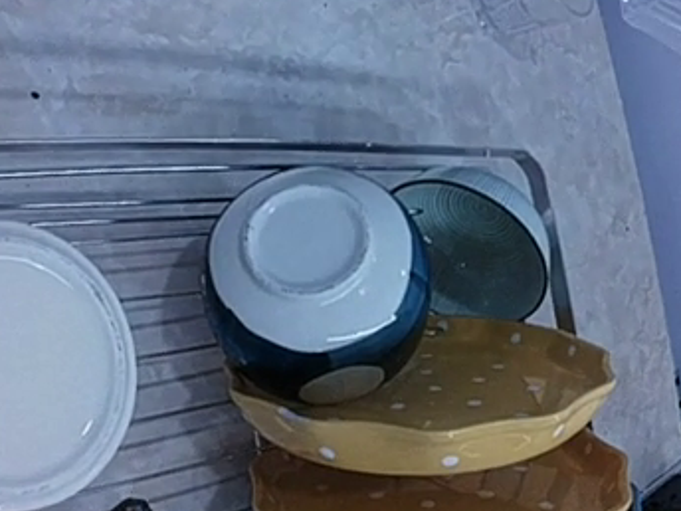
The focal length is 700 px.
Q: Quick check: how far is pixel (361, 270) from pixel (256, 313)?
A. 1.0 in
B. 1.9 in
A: B.
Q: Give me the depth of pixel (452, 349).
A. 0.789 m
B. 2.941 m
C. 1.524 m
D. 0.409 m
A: D.
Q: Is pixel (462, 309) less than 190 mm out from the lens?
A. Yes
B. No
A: B.
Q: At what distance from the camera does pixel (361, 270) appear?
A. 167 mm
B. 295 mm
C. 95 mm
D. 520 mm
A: B.
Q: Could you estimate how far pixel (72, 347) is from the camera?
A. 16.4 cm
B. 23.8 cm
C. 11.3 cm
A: B.
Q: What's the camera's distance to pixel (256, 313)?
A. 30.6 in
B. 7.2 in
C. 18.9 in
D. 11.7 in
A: D.
